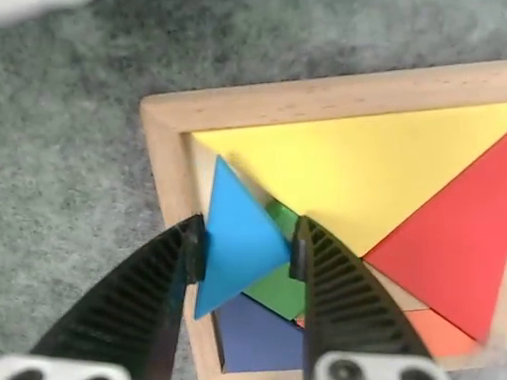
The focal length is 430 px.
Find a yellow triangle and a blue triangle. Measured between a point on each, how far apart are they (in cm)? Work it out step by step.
Yellow triangle: pixel (359, 173), depth ≈ 12.9 cm
Blue triangle: pixel (248, 244), depth ≈ 12.1 cm
Difference across the image ≈ 3.9 cm
Depth difference = 12.9 - 12.1 = 0.8 cm
Straight-line distance = √(difference across the image² + depth difference²) = √(3.9² + 0.8²) = 4.0 cm
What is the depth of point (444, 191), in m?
0.133
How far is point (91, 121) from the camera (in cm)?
12.8
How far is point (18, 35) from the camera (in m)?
0.117
